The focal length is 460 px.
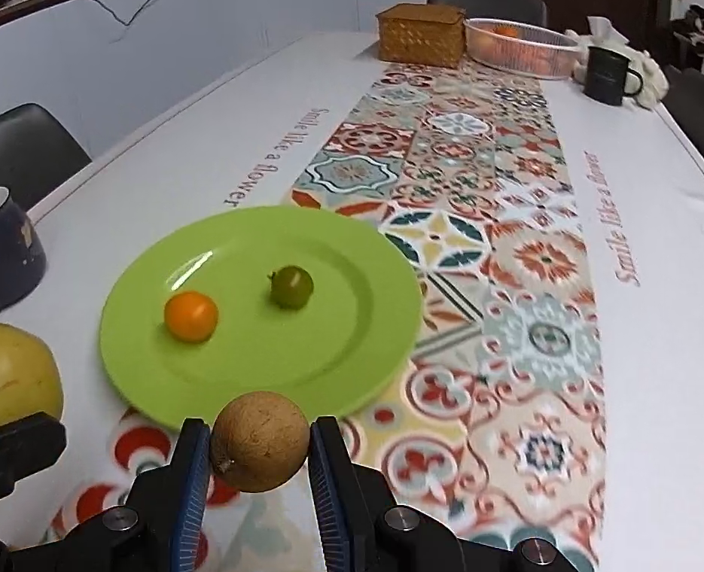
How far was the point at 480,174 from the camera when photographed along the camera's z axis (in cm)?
47.7

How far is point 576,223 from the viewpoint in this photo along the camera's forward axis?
414mm

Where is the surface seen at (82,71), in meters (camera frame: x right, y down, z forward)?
(-0.664, -0.573, 0.957)

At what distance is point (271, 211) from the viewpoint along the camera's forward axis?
14.97 inches

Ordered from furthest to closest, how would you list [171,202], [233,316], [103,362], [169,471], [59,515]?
[171,202]
[233,316]
[103,362]
[59,515]
[169,471]

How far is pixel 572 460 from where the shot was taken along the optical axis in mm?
236

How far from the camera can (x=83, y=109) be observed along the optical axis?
999 mm

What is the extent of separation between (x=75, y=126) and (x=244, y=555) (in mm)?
1162

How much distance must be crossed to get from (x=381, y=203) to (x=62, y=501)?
35.4 cm

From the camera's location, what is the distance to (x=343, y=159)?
49.8cm

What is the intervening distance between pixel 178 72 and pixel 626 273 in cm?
142.3

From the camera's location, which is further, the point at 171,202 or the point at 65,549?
the point at 171,202

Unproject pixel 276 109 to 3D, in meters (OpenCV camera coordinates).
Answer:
(-0.101, -0.256, 0.631)

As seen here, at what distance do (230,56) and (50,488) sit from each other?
1.731m

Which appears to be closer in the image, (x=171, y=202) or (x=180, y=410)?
(x=180, y=410)

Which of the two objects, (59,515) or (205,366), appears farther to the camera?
(205,366)

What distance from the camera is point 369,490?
87 millimetres

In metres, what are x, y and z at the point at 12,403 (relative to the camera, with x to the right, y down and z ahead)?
(-0.096, 0.034, 0.104)

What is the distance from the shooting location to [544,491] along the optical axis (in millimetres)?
222

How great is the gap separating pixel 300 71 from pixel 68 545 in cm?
85.9

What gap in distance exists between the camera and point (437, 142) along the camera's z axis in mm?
537

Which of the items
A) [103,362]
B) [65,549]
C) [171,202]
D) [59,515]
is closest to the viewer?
[65,549]

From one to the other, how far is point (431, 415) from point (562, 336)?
0.393 feet
